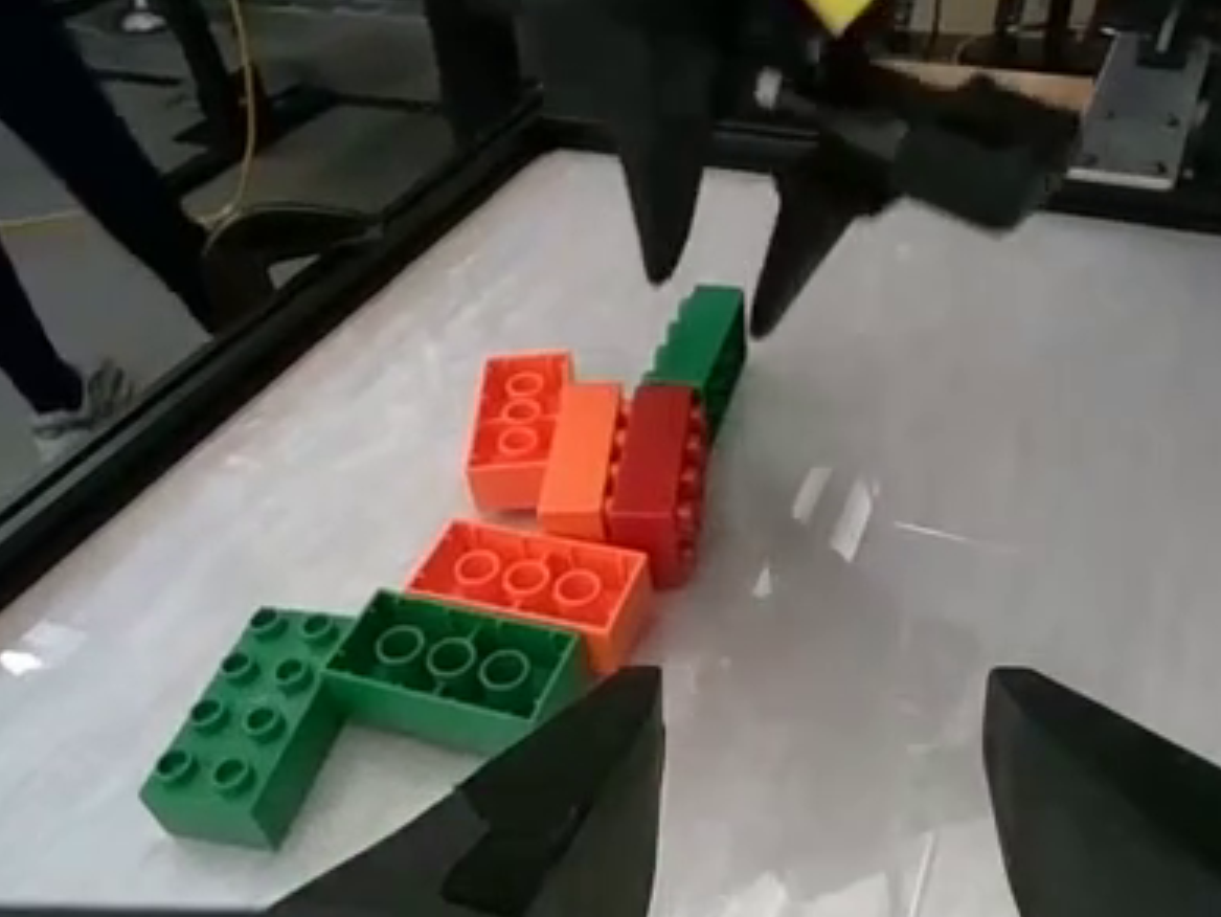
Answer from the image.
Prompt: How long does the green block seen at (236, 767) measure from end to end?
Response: 6.5 cm.

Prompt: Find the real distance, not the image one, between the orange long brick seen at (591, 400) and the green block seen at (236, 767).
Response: 15.4 cm.

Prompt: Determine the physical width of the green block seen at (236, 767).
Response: 3.5 cm.

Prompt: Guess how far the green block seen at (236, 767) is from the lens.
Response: 25.4 cm.

